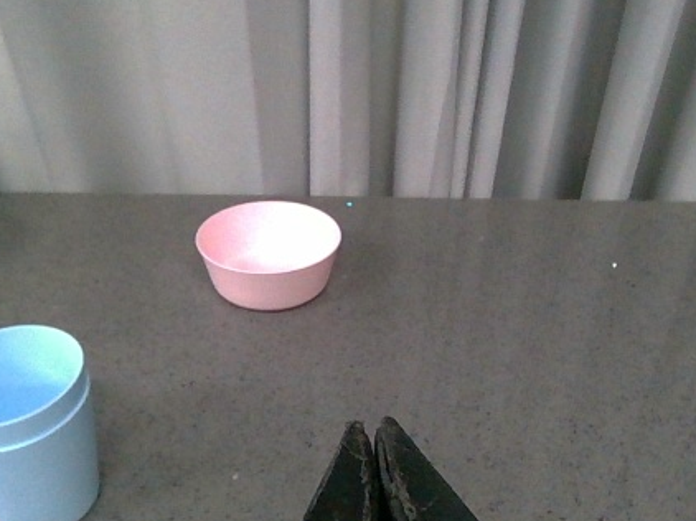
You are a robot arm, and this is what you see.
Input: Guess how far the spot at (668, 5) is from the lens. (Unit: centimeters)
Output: 62.0
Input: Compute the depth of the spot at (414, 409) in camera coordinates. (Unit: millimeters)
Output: 442
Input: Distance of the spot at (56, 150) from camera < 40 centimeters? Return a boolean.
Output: false
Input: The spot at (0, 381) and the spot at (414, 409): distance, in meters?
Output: 0.256
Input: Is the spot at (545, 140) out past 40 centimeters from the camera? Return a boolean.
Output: true
